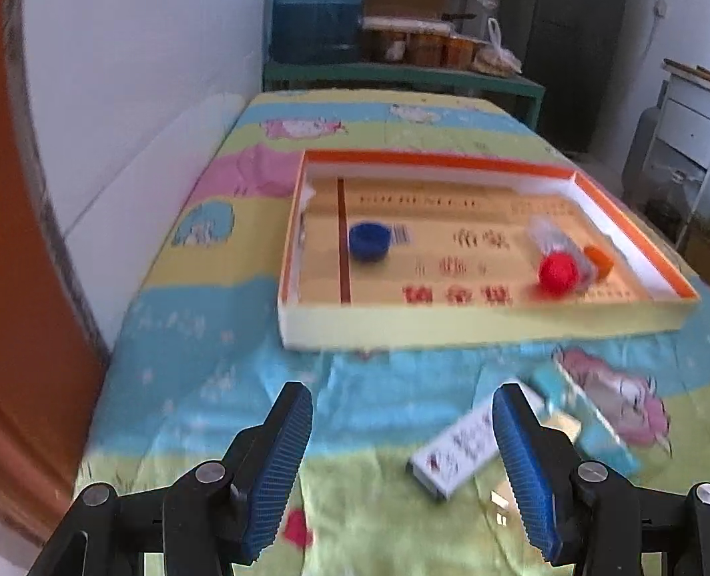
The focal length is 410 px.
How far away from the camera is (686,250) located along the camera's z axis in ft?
3.63

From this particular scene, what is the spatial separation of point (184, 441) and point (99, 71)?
8.39 inches

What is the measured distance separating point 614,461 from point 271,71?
1.11 metres

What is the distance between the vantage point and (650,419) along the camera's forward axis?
7.46 inches

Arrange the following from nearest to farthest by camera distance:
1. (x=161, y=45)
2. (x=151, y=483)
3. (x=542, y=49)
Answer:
1. (x=151, y=483)
2. (x=161, y=45)
3. (x=542, y=49)

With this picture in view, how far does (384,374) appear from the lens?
0.723ft

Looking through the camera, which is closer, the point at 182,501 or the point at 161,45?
the point at 182,501

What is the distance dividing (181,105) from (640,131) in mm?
1962

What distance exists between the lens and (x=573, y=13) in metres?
1.59

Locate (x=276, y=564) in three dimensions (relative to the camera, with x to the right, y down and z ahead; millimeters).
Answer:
(-35, 111, 138)

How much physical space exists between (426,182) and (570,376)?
0.836 feet

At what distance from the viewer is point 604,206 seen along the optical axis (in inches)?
13.95

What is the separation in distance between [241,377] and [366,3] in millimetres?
1171

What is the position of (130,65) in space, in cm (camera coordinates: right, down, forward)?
(-16.3, -15.3, 22.7)

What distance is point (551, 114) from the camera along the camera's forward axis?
197.0 centimetres

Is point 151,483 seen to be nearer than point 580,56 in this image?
Yes

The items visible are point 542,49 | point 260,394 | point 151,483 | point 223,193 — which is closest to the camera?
point 151,483

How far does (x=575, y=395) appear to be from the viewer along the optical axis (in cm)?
19.4

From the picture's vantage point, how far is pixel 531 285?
0.932 feet

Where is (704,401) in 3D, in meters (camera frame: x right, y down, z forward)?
(0.232, 0.079, 0.195)

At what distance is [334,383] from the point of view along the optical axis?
0.21 meters

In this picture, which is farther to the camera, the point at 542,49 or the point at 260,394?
the point at 542,49

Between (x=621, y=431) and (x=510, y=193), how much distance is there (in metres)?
0.29
